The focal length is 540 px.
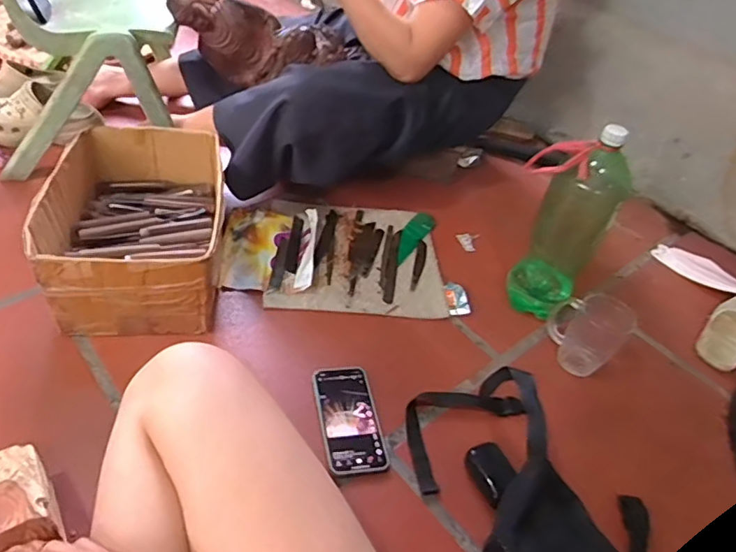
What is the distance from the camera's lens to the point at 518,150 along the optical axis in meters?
1.42

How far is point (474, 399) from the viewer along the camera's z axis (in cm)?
81.9

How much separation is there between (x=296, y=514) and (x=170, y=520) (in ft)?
0.37

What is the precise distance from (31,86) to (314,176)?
60.8cm

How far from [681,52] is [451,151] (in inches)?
21.43

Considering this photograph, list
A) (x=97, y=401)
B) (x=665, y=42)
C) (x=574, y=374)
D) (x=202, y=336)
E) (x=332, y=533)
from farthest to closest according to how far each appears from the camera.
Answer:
(x=665, y=42) → (x=574, y=374) → (x=202, y=336) → (x=97, y=401) → (x=332, y=533)

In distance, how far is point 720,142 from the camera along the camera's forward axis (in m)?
1.23

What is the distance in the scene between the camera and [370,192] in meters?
1.14

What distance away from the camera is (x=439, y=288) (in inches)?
38.50

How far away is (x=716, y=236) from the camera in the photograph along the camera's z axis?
1275 mm

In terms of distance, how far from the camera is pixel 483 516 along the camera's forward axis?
70.4 centimetres

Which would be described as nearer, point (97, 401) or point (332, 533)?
point (332, 533)

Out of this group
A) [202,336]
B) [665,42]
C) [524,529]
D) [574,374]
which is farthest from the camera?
[665,42]

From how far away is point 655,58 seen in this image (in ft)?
4.15

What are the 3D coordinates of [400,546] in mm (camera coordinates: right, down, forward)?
(39, 328, 667)

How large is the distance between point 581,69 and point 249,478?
124.9cm

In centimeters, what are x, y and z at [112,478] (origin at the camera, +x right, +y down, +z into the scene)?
(-23.0, 18.2, 47.2)

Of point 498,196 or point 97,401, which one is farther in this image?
point 498,196

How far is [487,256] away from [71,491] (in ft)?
2.63

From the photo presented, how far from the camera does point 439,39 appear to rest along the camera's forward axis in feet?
2.97

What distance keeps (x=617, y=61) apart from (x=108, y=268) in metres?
1.20

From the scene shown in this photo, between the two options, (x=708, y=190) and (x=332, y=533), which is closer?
(x=332, y=533)

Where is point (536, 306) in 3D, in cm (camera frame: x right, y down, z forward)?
(29.0, 5.3, 97.4)
